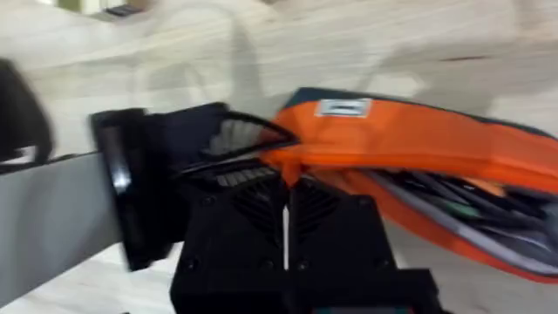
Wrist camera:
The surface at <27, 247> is 0.21 metres above the table.
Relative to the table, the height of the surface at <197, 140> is 0.13 metres.
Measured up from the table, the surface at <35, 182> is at 0.20 metres.
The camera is 0.30 metres above the table.
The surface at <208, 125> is 0.12 metres above the table.
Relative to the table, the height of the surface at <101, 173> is 0.17 metres.
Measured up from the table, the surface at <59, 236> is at 0.20 metres.
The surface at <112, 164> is 0.16 metres above the table.
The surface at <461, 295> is 0.00 metres above the table.
